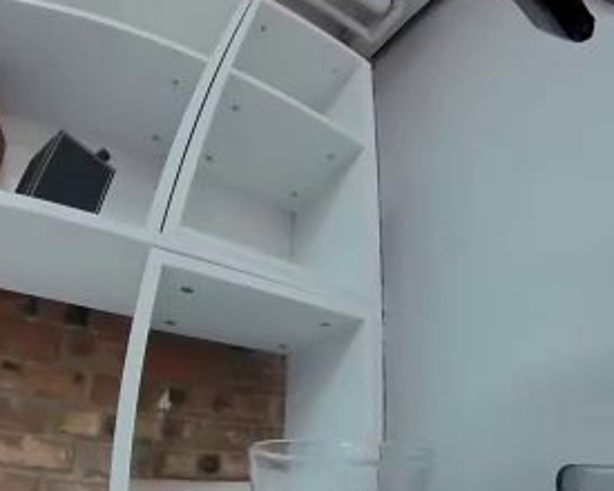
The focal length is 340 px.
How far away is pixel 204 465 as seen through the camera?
506mm

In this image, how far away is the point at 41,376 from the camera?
450mm

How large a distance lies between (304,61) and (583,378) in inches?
35.14

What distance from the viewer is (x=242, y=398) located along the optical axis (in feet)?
1.981

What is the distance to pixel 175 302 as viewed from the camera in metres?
0.415

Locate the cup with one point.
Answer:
(338, 476)

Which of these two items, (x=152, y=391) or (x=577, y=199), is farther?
(x=577, y=199)

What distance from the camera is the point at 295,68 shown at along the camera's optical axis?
0.833 m

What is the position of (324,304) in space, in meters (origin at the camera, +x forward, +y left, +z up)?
(0.413, -0.022, -0.072)

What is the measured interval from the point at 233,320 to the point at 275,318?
0.063m

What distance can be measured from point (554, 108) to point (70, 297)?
42.48 inches

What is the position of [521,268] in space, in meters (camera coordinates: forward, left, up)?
(0.653, -0.455, -0.027)

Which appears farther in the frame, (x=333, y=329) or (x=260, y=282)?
(x=333, y=329)

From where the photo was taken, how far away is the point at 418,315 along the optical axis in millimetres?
830

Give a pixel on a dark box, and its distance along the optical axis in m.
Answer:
[68,172], 0.374 m

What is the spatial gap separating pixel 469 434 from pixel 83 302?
757mm

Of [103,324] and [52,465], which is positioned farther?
[103,324]

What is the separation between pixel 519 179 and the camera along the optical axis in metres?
0.752

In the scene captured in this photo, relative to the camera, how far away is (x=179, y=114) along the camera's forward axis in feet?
1.937
